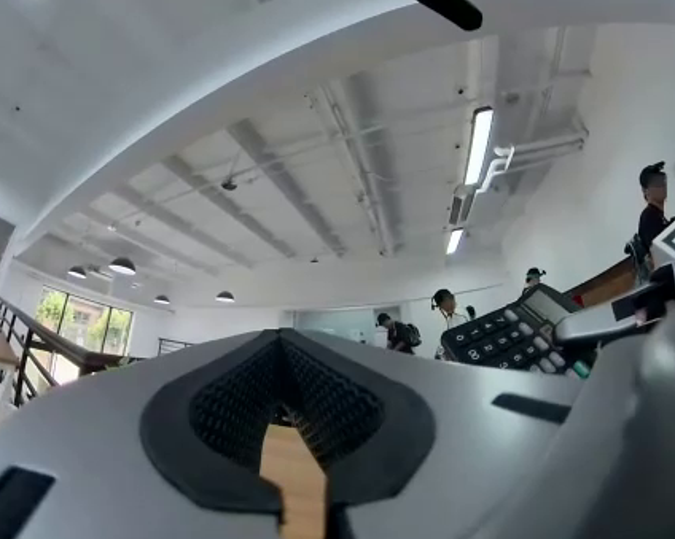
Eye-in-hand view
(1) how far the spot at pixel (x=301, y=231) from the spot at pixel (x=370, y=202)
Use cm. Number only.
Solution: 222.5
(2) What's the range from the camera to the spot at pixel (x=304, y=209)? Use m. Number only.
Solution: 4.498
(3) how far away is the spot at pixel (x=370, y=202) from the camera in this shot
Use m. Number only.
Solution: 4.144
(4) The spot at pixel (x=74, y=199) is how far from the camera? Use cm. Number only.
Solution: 133.3
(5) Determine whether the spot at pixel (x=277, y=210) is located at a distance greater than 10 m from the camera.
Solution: No
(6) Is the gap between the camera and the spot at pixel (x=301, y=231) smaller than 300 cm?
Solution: No
